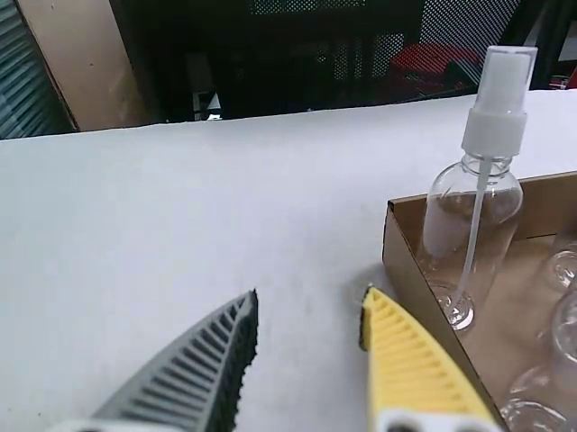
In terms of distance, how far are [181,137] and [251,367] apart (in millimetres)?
303

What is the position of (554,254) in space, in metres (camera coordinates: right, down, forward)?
(0.182, 0.025, 0.282)

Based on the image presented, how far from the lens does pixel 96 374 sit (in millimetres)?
237

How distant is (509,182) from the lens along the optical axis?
0.601 ft

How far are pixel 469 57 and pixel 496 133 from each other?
0.566 m

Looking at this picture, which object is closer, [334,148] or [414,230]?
[414,230]

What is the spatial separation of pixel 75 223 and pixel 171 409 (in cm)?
31.7

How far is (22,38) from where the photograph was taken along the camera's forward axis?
937 mm

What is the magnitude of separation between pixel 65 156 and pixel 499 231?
43.1 cm

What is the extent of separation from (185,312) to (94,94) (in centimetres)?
114.3

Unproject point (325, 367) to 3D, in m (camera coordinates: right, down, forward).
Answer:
(0.020, 0.084, 0.229)

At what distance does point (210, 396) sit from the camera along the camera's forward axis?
0.084 metres

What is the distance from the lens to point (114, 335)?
258mm

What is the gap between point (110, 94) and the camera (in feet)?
4.141

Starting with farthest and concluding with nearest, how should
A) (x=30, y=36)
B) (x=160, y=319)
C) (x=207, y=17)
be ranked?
1. (x=30, y=36)
2. (x=207, y=17)
3. (x=160, y=319)

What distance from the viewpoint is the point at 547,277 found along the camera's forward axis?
26.8cm

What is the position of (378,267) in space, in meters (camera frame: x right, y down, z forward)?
(0.062, 0.035, 0.282)

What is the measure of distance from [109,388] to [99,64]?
1.204 m

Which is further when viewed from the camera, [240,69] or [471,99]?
[240,69]

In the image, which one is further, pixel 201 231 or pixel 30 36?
pixel 30 36

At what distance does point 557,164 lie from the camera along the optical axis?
1.160 feet

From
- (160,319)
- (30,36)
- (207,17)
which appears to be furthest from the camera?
(30,36)

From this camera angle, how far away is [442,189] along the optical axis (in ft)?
0.644
